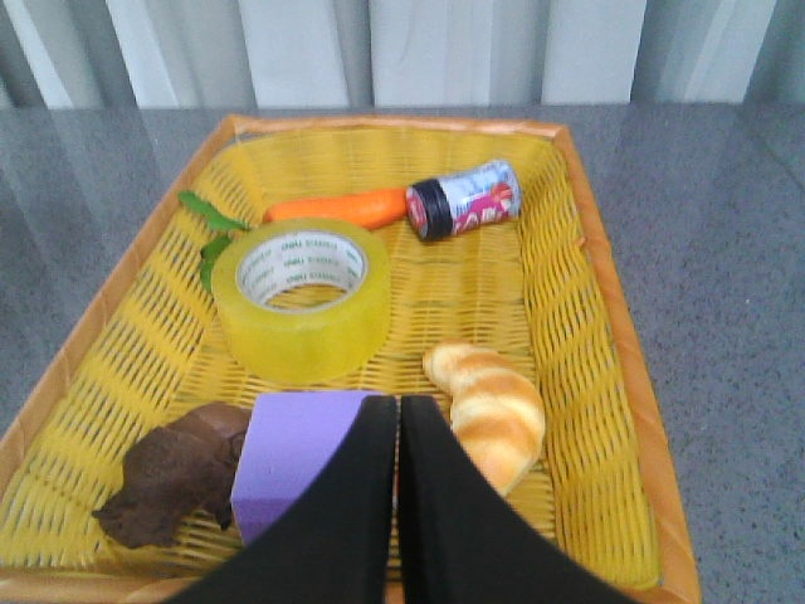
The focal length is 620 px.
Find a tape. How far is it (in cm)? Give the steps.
Position in the image: (297, 345)
Endpoints: (215, 300), (389, 300)
Span in pixels = 389 - 215 = 174 px
Physical span ≈ 10.4 cm
Distance = focal length · physical span / span in pixels = 620 · 10.4 / 174 = 37.1 cm
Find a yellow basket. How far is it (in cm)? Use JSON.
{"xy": [526, 286], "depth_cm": 43.6}
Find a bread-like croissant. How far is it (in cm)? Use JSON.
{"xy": [498, 408], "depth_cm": 31.1}
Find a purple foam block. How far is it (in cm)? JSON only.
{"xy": [297, 428], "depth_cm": 27.9}
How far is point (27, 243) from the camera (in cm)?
50.2
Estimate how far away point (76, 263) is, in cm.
48.2
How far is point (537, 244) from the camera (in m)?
0.450
